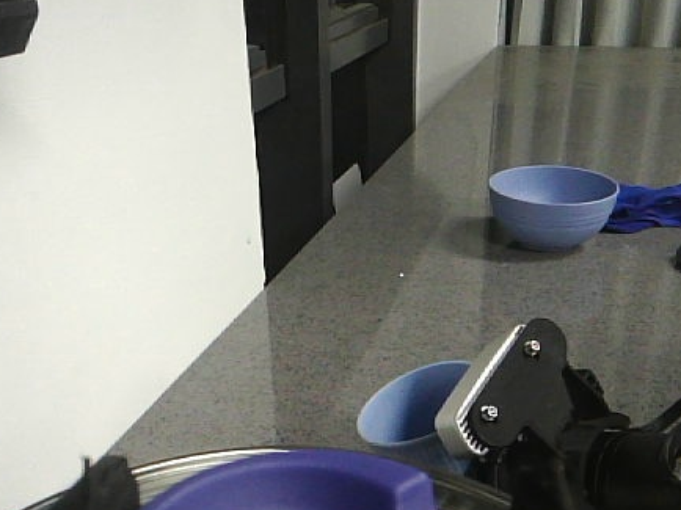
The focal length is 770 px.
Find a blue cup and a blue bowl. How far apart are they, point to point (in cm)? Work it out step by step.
Blue cup: pixel (396, 422), depth ≈ 48.2 cm
Blue bowl: pixel (553, 207), depth ≈ 82.8 cm
Difference in the image plane ≈ 26.3 cm
Depth difference = 82.8 - 48.2 = 34.6 cm
Total distance = sqrt(difference in the image plane^2 + depth difference^2) = sqrt(26.3^2 + 34.6^2) = 43.5 cm
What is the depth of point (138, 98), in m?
0.548
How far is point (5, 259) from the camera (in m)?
0.442
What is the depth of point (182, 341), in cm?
66.5
